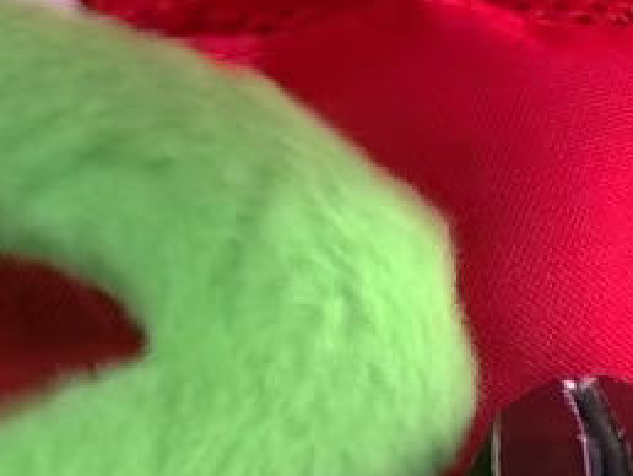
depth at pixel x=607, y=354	9.6 cm
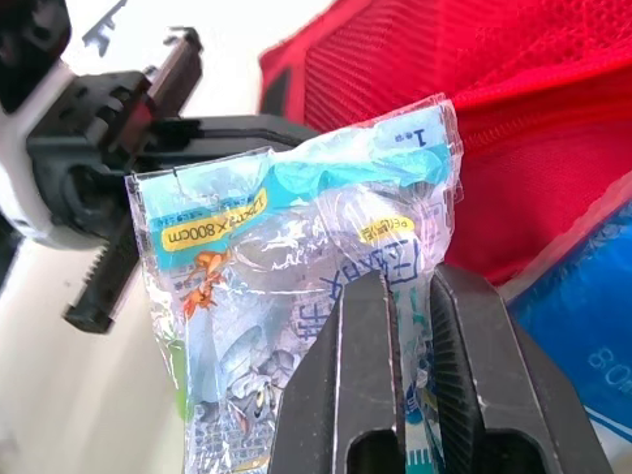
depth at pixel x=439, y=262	9.9 cm
